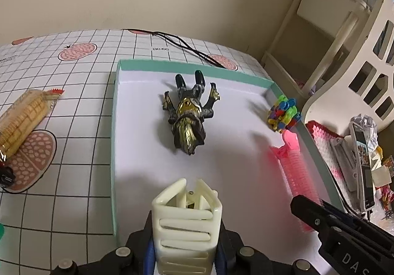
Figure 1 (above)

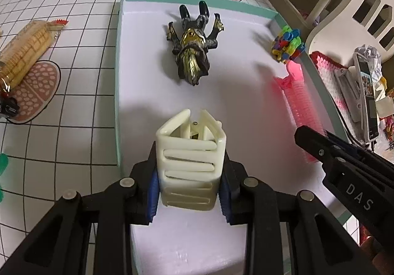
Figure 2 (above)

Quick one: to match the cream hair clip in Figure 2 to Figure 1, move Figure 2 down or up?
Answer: Down
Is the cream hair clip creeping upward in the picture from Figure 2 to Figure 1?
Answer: No
